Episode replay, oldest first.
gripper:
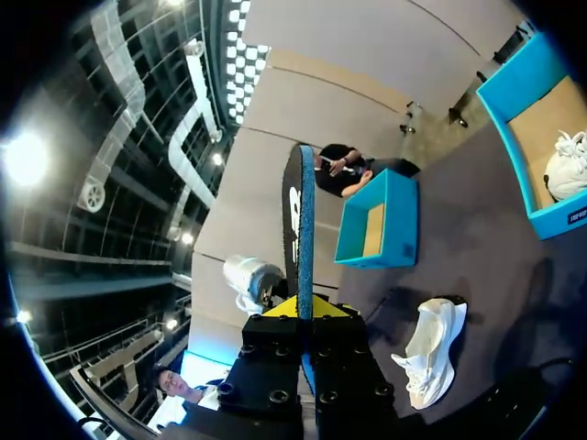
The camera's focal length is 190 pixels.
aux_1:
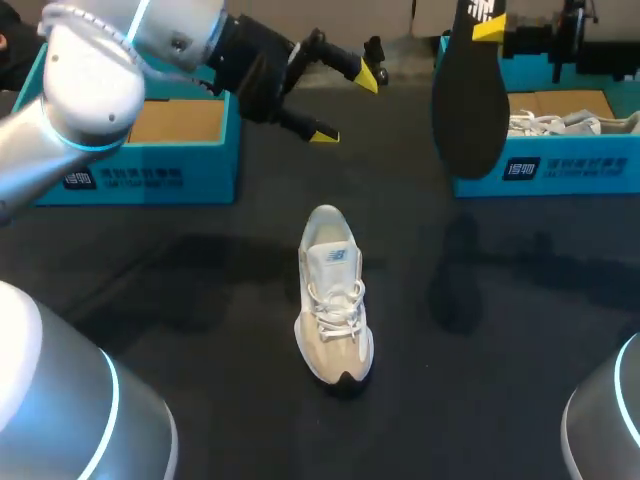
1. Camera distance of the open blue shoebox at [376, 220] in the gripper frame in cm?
85 cm
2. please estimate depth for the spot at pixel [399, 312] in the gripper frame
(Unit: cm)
53 cm
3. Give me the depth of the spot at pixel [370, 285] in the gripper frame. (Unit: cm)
76 cm
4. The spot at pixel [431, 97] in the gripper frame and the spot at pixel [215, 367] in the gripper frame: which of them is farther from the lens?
The spot at pixel [215, 367] in the gripper frame
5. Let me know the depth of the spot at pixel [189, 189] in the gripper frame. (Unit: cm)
504 cm
